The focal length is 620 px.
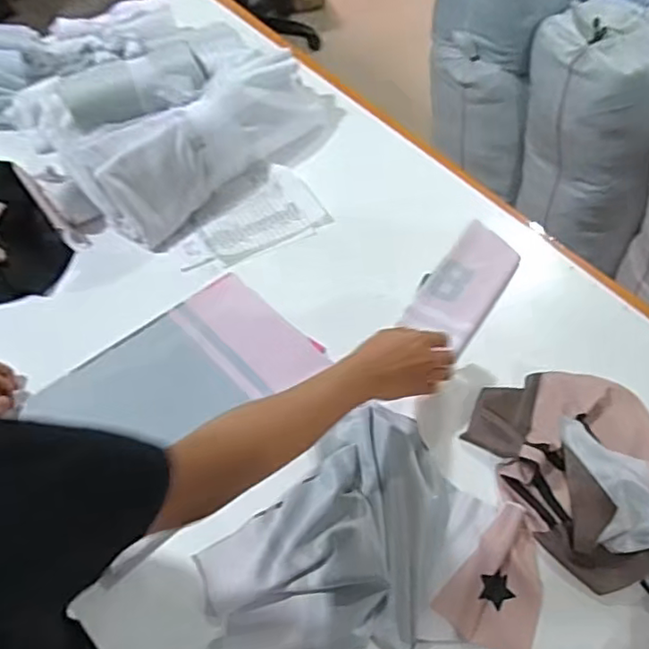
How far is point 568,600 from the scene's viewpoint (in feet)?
1.947

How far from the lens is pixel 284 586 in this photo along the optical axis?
63.9 centimetres

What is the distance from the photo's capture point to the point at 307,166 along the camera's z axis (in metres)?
1.049

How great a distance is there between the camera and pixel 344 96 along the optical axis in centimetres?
117.2

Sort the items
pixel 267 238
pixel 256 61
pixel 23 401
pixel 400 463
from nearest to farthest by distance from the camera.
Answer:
1. pixel 400 463
2. pixel 23 401
3. pixel 267 238
4. pixel 256 61

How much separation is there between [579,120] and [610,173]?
0.453 ft

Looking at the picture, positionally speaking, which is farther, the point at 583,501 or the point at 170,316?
the point at 170,316

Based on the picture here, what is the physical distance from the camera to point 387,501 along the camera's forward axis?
69.3 cm

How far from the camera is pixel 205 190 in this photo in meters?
1.004

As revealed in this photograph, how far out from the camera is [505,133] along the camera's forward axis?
62.16 inches

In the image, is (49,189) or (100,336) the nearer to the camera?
(100,336)

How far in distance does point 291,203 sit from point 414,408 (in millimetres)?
406

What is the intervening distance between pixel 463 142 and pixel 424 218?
79.1cm

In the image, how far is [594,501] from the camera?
64.3 cm

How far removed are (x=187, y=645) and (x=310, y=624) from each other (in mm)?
127

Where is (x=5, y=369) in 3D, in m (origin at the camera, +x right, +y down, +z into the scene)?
(-0.384, 0.067, 0.860)

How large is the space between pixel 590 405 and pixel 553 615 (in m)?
0.269

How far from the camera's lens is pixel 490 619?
59.8cm

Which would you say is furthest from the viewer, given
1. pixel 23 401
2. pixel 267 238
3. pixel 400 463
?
pixel 267 238

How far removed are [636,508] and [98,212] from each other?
0.838 m

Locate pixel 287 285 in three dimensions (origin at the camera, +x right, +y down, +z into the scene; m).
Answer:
(-0.044, -0.048, 0.924)

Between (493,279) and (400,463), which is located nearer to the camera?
(400,463)

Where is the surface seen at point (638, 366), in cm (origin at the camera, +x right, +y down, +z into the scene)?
(43.8, 5.5, 79.6)
